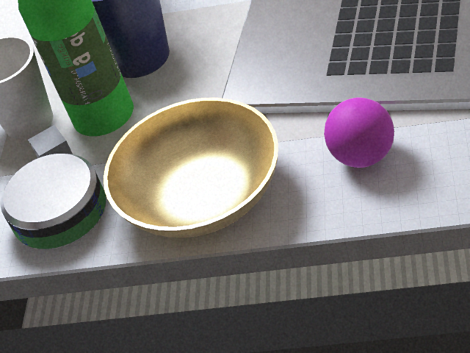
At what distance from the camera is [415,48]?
925 mm

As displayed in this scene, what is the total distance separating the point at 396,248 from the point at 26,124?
366 mm

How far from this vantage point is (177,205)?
872 mm

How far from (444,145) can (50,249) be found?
33.9cm

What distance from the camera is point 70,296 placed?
1.661 m

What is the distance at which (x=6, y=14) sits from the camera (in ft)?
3.706

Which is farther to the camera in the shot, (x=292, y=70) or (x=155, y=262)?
(x=292, y=70)

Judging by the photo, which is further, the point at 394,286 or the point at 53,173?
the point at 394,286

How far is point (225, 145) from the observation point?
0.899m

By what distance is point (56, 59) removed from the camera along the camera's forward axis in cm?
89.5

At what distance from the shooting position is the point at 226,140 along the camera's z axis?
0.898 m

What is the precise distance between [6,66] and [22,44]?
34mm

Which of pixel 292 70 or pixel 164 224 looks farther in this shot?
pixel 292 70

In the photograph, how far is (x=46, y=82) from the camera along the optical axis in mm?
1032

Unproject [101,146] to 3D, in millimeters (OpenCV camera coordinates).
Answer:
(-121, -27, 949)

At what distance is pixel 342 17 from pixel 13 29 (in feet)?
1.183

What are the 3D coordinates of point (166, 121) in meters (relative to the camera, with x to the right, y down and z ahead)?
(-0.059, -0.047, 0.903)
